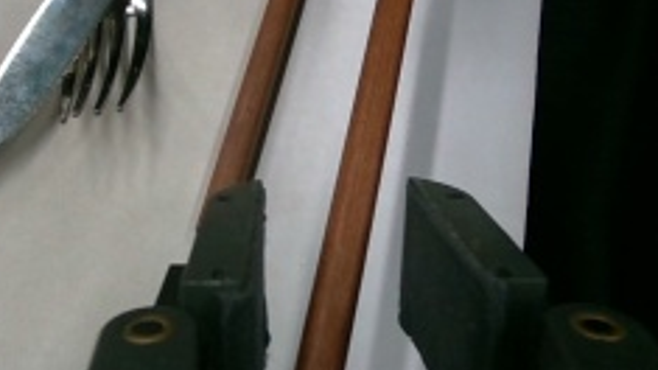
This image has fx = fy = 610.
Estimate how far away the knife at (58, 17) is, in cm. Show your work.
Real size: about 1.4 cm
Opposite edges: (42, 6), (84, 35)
Size in pixels = sqrt((84 - 42)^2 + (35 - 6)^2) = 51 px
Distance = focal length * real size / size in pixels = 610 * 1.4 / 51 = 16.7 cm
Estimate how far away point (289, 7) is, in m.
0.164
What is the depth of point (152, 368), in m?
0.062
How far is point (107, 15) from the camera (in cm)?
16.3
